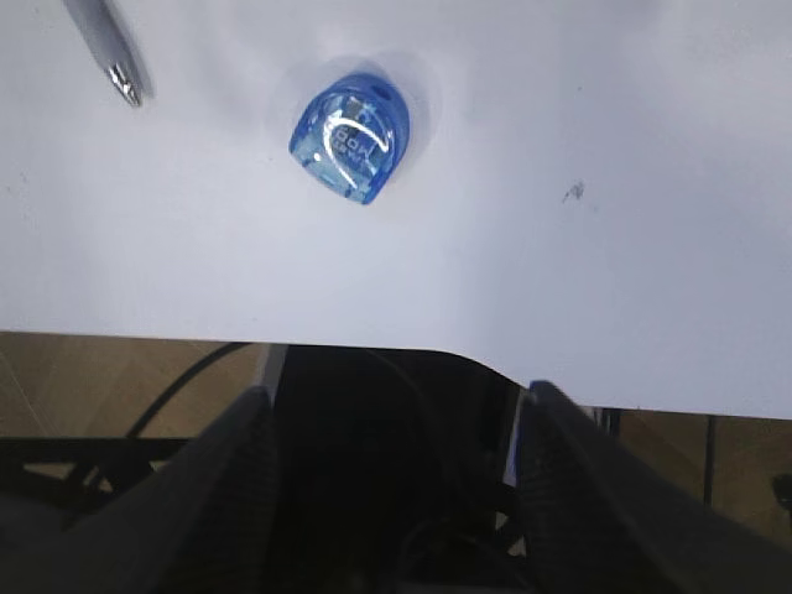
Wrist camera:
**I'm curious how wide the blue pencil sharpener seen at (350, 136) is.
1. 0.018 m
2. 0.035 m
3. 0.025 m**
2. 0.035 m

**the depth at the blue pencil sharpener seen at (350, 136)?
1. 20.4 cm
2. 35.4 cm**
1. 20.4 cm

